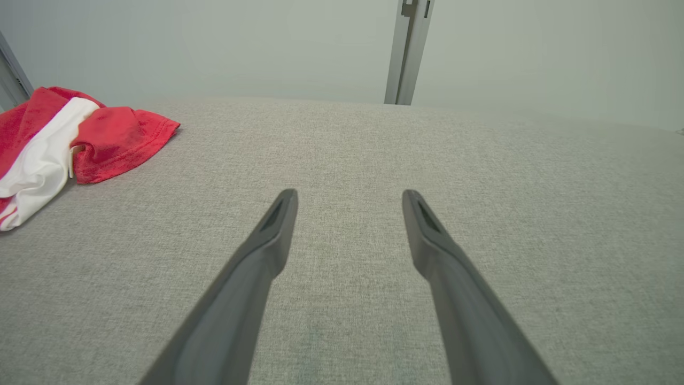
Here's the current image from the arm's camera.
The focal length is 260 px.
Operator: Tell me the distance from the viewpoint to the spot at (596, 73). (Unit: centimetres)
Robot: Maybe 67.9 centimetres.
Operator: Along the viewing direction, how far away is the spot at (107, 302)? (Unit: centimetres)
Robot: Depth: 15.9 centimetres.
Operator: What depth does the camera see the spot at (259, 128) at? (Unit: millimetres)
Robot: The depth is 324 millimetres.
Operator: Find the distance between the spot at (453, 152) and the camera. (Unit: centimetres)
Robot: Its depth is about 30.0 centimetres.
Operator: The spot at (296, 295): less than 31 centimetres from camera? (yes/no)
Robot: Yes.
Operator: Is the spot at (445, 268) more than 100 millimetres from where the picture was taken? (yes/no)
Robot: No.
